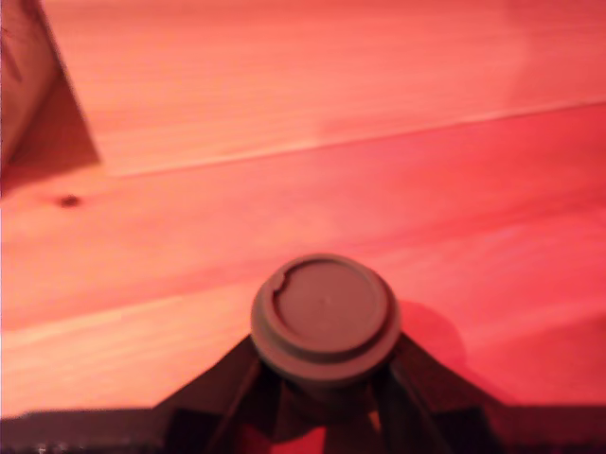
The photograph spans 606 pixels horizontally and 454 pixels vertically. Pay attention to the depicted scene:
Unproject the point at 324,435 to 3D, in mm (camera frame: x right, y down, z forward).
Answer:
(5, 56, 117)

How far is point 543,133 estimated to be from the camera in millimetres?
229

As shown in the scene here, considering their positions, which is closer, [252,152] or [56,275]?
[56,275]

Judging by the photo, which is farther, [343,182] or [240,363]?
[343,182]

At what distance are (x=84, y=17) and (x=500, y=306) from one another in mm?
180

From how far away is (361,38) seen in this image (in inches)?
7.49

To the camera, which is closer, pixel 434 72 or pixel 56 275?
pixel 56 275

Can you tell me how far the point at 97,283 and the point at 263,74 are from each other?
0.111 meters

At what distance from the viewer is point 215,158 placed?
21.2cm

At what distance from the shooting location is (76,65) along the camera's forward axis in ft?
0.543

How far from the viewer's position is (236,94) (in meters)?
0.193

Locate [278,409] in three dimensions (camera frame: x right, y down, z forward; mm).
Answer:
(-8, 51, 122)

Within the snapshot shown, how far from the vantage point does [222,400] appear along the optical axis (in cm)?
7.9

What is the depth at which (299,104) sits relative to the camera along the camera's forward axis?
8.07 inches

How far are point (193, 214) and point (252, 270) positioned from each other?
0.043 metres

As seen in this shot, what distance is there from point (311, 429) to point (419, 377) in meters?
0.047

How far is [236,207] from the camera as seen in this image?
0.188m

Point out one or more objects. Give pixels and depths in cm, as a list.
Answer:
- coffee capsule (325, 317): 9.3 cm
